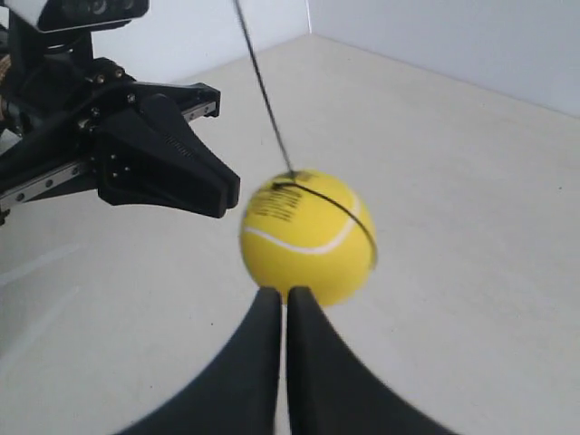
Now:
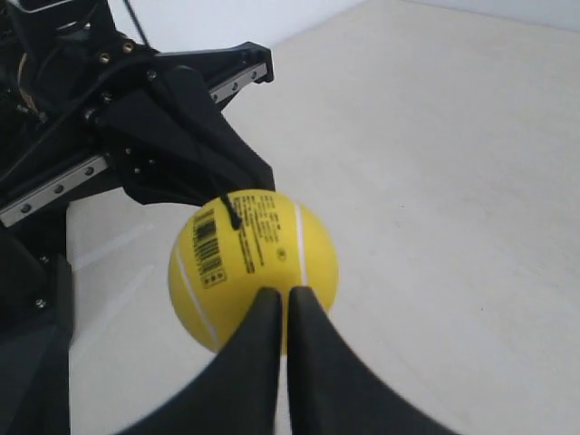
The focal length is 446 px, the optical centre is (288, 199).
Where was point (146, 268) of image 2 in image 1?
[72, 289]
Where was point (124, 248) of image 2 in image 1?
[49, 268]
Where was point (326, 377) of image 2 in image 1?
on the gripper
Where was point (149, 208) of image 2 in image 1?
[78, 228]
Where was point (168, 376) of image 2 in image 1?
[93, 399]
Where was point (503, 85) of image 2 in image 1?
[418, 130]
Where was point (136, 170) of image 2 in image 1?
moved
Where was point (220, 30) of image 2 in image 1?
[160, 52]
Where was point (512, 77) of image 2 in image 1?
[426, 124]
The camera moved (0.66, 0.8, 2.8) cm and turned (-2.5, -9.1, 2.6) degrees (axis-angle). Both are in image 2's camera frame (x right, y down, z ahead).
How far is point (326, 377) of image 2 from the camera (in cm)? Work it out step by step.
Match in image 1: it moves with the camera, so can't triangulate
Depth ≈ 7.5 cm
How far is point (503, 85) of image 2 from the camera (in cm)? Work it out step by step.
Match in image 1: (418, 130)
Lens distortion: small
With the camera's turn undone = (418, 130) rotated by (2.5, 9.1, -2.6) degrees = (497, 97)
Shift in y = 97 - 85 = 12 px
Pixels from centre = 97 - 199 = -102 px
Depth = (focal length · move down - pixels from centre · move ahead) / shift = (446 · 0.8 - (-102) · 2.8) / 12 = (356.8 - (-285.6)) / 12 = 642.4 / 12 = 53.5 cm
